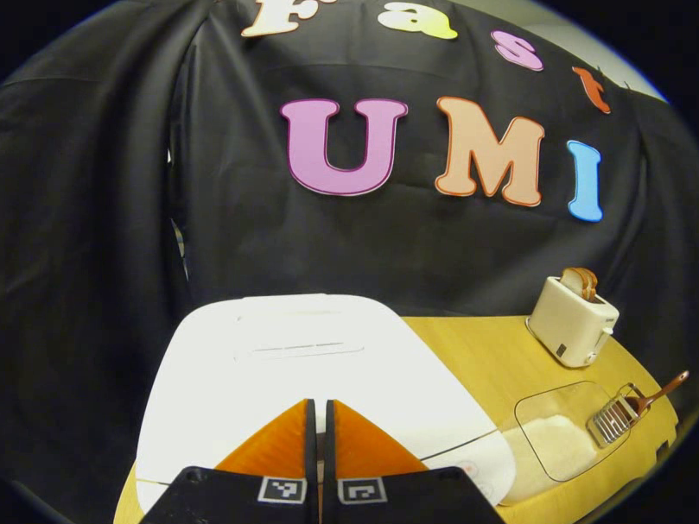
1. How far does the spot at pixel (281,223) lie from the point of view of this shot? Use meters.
Maybe 0.638m.
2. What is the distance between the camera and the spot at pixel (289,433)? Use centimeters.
It's about 9.6cm away.
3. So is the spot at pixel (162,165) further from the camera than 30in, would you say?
nope
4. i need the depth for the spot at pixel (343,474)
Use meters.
0.068m from the camera.
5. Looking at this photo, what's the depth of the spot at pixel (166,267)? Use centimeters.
Around 56.5cm.
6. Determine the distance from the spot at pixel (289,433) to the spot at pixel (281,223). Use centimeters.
Roughly 59.1cm.
